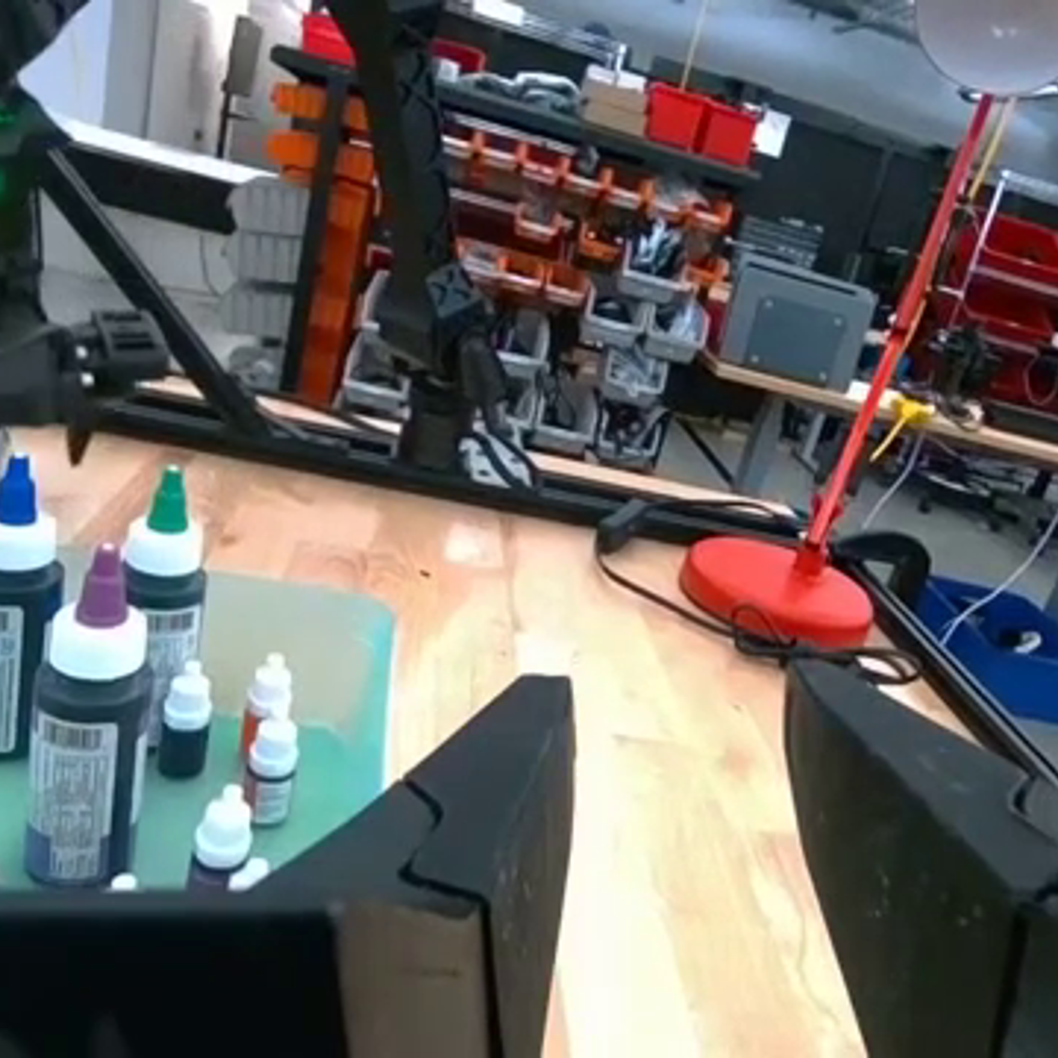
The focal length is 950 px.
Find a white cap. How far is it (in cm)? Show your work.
Position in the image: (221, 839)
Endpoints: (223, 794), (223, 868)
Span in pixels = 868 − 794 = 74 px
Actual span ≈ 2.4 cm
Depth = focal length × actual span / span in pixels = 950 × 2.4 / 74 = 30.8 cm
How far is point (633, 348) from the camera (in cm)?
221.5
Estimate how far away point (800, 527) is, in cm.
85.7
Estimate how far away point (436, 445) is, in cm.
74.2
